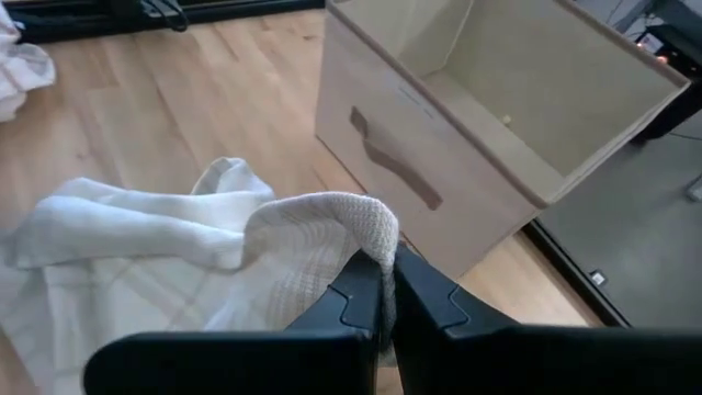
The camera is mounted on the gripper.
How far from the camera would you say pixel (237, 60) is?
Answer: 57.7 centimetres.
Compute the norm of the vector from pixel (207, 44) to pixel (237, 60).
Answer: 5.9 centimetres.
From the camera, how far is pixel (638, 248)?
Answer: 188.2 centimetres.
